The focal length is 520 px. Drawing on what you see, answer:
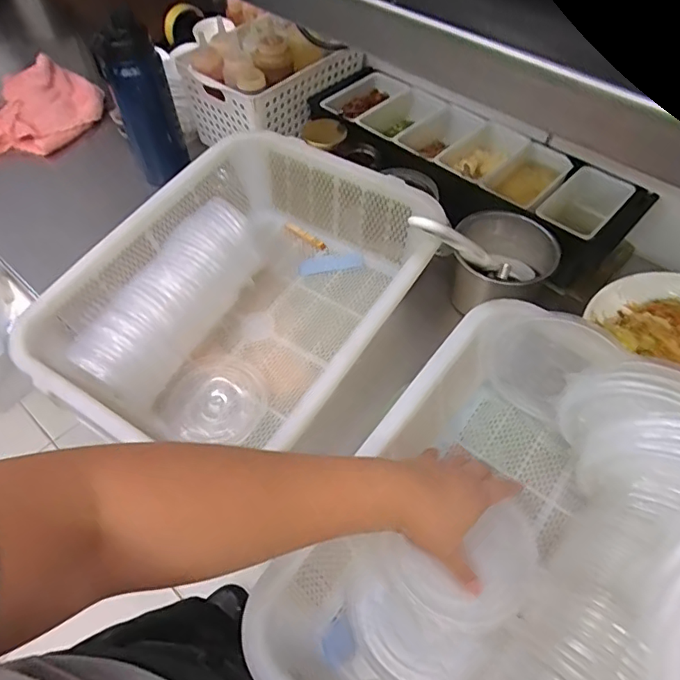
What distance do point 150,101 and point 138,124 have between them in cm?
6.5

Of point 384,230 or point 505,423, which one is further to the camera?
point 384,230

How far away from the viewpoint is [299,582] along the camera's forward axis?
1.533 ft

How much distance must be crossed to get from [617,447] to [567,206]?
39.2 centimetres

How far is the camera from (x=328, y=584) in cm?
47.2

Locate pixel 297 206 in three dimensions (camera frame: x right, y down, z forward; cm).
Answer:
(-5.7, -17.9, 70.2)

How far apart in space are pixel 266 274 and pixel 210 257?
89 millimetres

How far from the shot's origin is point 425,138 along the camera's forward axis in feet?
2.527

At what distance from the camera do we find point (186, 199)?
0.630m

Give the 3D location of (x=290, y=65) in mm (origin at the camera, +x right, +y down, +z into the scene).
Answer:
(-67, -378, 717)

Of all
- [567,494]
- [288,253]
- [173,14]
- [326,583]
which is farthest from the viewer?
[173,14]

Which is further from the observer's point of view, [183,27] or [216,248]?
[183,27]

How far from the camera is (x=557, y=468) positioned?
21.06 inches

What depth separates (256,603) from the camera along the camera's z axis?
14.85 inches

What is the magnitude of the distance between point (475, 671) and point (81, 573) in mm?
327

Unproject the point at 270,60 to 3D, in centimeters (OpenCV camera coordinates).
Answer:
(-9.6, -38.3, 71.5)

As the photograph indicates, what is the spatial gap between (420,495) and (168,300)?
1.094 ft

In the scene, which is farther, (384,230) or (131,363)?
(384,230)

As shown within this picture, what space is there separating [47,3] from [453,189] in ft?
3.826

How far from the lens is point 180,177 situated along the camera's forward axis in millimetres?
619

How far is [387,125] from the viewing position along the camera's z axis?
0.812m

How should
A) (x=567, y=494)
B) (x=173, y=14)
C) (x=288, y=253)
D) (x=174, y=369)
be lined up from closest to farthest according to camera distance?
(x=567, y=494) < (x=174, y=369) < (x=288, y=253) < (x=173, y=14)

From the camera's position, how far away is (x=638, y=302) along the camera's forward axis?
0.628m
